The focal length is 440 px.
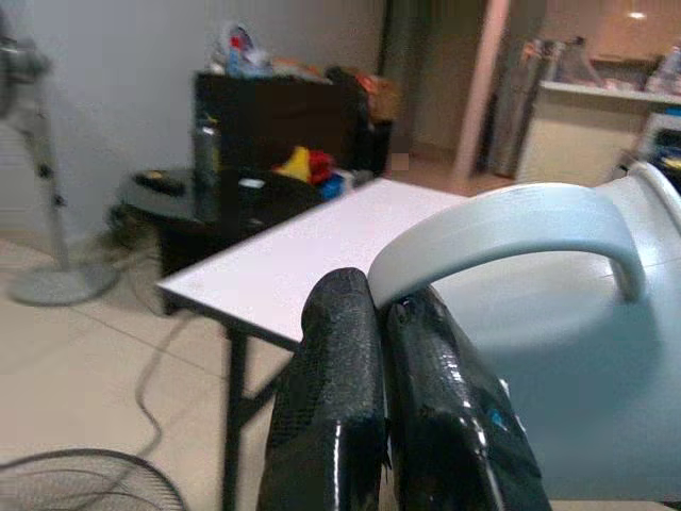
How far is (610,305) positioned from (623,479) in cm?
3.6

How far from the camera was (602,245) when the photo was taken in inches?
2.94

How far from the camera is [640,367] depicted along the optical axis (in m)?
0.093

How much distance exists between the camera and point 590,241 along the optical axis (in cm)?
7.4

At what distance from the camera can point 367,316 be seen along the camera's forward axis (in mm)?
69

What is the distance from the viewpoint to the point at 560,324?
3.88 inches

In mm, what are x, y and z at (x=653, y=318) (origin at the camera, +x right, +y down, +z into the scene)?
(66, 13, 93)

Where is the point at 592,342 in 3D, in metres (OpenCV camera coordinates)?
(0.054, 0.019, 0.096)

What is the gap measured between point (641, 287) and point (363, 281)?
0.059m

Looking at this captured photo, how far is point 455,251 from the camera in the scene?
7.1 centimetres

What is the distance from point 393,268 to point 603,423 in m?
0.062

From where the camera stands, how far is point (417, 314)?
0.069 m

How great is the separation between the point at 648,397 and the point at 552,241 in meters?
0.049

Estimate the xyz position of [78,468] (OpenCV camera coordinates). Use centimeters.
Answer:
(-33.9, 27.0, 55.1)

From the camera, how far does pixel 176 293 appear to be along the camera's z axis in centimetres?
47.3

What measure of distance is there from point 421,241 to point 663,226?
0.052 metres

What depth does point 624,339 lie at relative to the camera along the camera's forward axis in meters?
0.094
